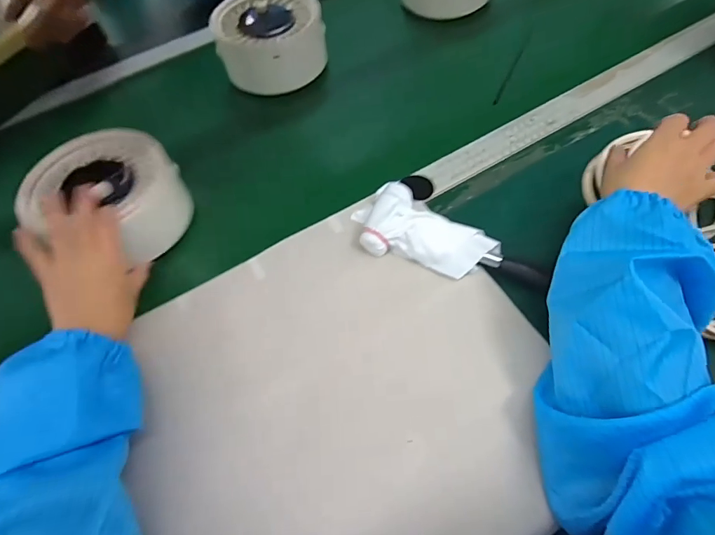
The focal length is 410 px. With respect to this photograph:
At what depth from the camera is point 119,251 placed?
0.391m

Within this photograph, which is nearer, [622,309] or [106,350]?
[622,309]

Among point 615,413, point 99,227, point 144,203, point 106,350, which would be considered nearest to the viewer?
point 615,413

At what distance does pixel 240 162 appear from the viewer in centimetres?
61.3

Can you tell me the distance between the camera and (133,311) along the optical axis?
0.398 meters

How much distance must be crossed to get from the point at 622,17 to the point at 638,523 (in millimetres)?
886

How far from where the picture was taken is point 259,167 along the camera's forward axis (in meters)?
0.630

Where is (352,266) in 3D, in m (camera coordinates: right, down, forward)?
(-0.003, 0.000, 0.424)

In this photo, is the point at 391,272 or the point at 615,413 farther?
the point at 391,272

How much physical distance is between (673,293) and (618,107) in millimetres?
314

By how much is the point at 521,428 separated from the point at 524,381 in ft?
0.124

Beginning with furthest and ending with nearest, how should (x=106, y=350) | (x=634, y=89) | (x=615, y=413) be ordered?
(x=634, y=89) > (x=106, y=350) > (x=615, y=413)

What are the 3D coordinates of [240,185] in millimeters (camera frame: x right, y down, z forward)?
(-168, -118, 615)

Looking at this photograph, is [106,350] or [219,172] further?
[219,172]

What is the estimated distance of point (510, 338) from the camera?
14.24 inches

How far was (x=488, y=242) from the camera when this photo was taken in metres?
0.404

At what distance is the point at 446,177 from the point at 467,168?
2.7cm

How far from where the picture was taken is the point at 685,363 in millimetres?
269

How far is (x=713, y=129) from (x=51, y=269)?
1.857 feet

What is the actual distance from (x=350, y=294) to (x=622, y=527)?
0.894 ft

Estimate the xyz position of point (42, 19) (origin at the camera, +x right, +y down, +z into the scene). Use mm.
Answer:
(-412, -326, 573)

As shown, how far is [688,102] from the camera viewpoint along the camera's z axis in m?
0.483

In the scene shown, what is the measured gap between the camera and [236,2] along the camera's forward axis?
0.585 metres
